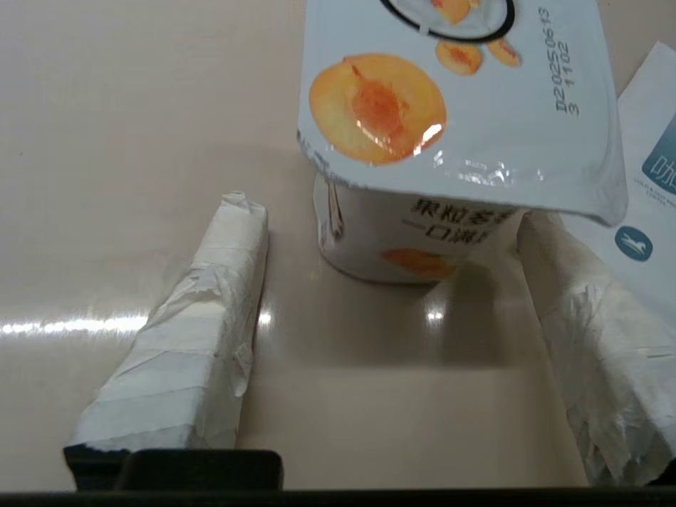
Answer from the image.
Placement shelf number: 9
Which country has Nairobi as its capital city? Kenya has Nairobi as its capital city.
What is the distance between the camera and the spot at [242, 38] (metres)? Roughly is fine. 0.15
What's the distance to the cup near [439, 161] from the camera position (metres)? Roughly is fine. 0.07
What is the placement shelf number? The placement shelf number is 9.
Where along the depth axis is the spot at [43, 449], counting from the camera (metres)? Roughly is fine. 0.10
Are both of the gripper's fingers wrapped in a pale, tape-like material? Yes, both fingers are wrapped in a pale, tape-like material.
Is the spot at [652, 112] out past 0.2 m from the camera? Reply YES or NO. NO
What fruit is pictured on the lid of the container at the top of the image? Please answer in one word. Peach
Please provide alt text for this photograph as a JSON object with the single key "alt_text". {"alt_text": "A container with fruit printed on its lid stands on a glossy pale surface between two wrapped gripper fingers."}
